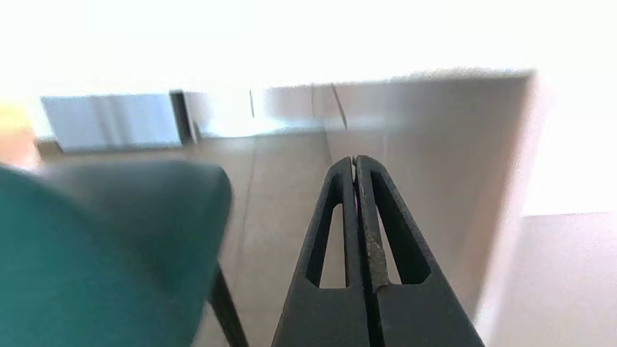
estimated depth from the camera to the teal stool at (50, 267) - 0.7 ft
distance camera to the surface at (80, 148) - 6.9 ft
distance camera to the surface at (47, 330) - 0.7 ft
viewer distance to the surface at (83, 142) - 7.0 ft
